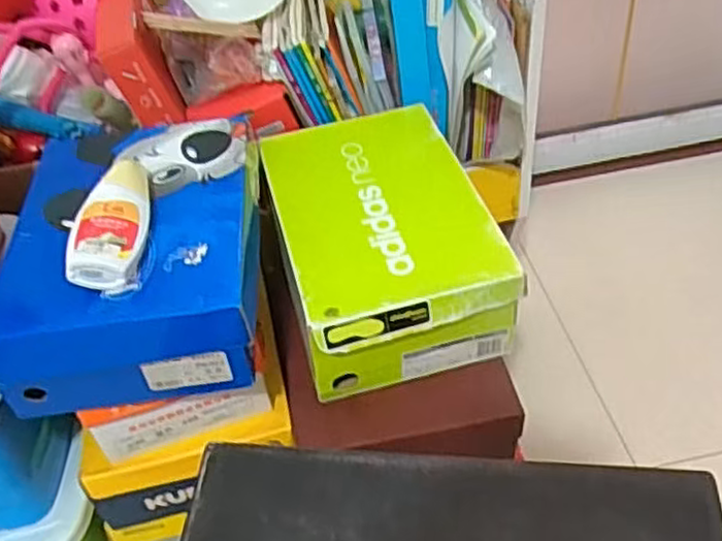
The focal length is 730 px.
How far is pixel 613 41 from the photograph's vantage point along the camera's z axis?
4.367ft

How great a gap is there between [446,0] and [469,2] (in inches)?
1.09

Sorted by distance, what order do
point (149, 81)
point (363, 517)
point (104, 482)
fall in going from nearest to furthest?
point (363, 517), point (104, 482), point (149, 81)

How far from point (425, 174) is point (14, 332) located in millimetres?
400

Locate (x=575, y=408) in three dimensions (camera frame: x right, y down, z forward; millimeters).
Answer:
(305, 196, 1038)

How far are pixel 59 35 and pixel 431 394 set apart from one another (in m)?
0.600

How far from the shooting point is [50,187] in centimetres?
68.5

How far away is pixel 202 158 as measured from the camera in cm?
70.7

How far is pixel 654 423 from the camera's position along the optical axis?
1003 millimetres

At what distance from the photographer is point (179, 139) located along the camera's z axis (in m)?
0.728

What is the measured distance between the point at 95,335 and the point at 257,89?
36.2 centimetres

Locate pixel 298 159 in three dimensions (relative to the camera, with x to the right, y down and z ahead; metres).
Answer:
(-0.066, -0.118, 0.773)

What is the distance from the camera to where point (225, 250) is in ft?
1.956

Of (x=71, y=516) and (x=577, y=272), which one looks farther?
(x=577, y=272)

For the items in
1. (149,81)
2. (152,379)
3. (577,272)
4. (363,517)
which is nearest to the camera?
(363,517)

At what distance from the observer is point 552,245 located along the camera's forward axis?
4.276 feet

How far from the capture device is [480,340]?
27.04 inches

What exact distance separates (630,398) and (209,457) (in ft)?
2.753

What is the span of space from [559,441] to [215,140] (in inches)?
24.23

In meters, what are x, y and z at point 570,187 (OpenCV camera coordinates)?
(0.400, -0.158, 1.391)

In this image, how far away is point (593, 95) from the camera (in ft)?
4.526

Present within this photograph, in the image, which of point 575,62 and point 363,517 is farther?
point 575,62

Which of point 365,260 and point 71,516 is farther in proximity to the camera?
point 71,516
